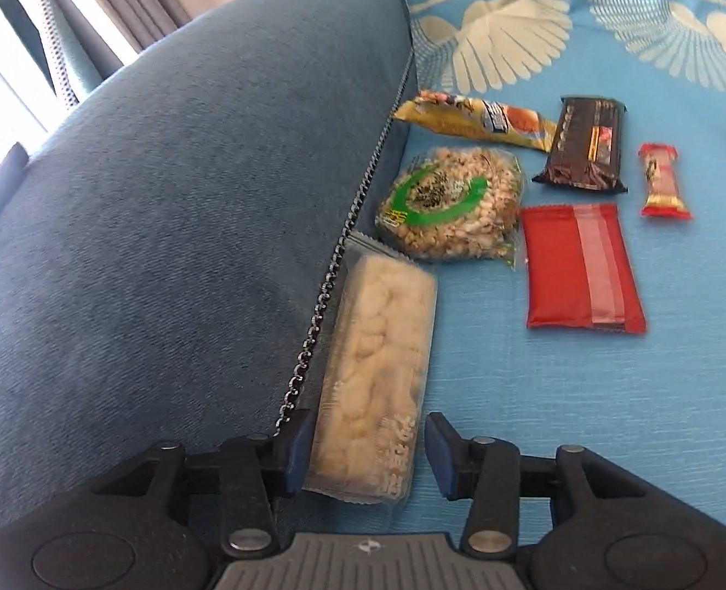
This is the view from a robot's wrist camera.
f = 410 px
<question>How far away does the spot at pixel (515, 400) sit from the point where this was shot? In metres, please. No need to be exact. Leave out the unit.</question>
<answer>0.16</answer>
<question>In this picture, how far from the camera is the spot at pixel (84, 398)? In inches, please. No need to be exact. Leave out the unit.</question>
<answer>3</answer>
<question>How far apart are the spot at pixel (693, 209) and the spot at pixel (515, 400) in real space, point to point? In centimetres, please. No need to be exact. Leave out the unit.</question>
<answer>16</answer>
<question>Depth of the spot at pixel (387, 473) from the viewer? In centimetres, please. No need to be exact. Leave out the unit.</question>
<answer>14</answer>
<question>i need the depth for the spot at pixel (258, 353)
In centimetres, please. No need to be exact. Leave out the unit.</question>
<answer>14</answer>
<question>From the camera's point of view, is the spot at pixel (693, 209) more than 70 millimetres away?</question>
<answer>yes</answer>
